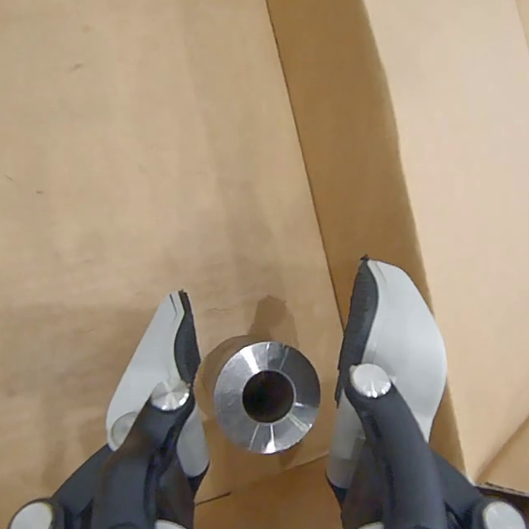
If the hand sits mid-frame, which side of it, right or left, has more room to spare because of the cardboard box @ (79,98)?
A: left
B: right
B: right
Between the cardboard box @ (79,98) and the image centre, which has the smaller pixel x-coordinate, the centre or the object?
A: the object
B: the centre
A: the object
